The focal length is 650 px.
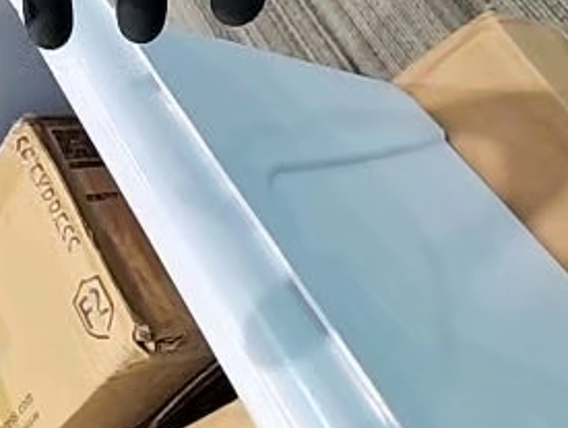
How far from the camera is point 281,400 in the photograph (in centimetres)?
14.7

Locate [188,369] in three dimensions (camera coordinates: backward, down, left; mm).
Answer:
(-297, 69, 43)

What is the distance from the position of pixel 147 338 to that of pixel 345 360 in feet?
0.395

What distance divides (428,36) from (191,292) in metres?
0.518

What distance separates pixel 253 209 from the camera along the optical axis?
6.75 inches

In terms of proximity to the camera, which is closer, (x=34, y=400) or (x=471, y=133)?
(x=34, y=400)

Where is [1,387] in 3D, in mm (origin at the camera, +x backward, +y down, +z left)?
(-335, 94, 149)

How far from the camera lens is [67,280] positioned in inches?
10.87

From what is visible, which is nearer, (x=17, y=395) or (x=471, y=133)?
(x=17, y=395)

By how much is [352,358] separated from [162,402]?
202 mm

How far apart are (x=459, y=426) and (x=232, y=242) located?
0.294ft

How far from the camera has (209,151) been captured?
0.177 meters

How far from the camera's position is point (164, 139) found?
0.177 meters

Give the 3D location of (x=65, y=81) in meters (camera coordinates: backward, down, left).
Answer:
(-0.189, -0.040, 0.066)

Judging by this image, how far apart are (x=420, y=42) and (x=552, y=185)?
266 mm

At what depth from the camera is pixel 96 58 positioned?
0.612 feet

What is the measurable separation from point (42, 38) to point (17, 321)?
0.657 feet

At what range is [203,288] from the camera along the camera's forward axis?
6.33 inches

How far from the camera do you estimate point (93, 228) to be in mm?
269

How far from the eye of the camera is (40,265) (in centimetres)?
28.9
